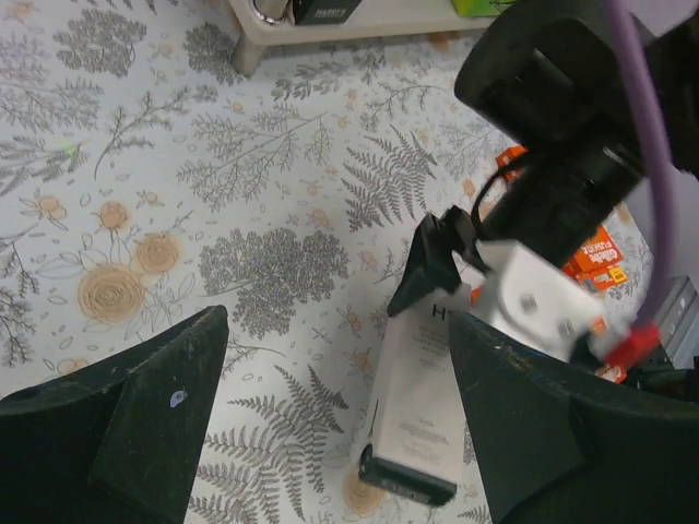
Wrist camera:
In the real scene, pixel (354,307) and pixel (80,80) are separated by 275 mm, point to point.
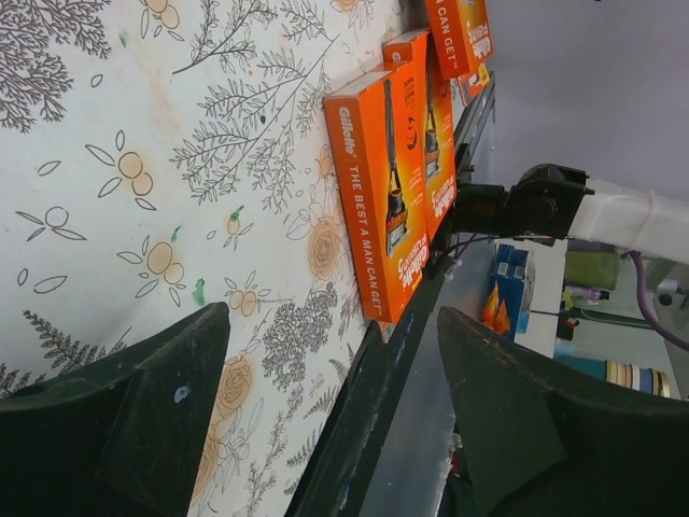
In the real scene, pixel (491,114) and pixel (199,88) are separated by 666 mm, point to point.
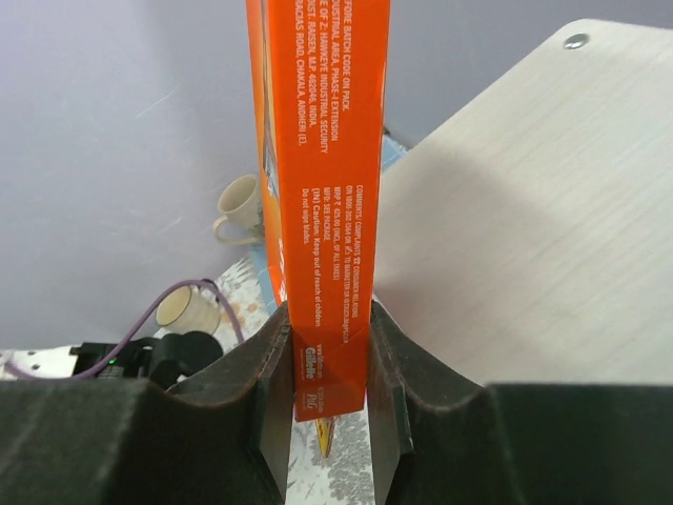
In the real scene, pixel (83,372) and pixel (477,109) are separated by 480 mm, point to point.
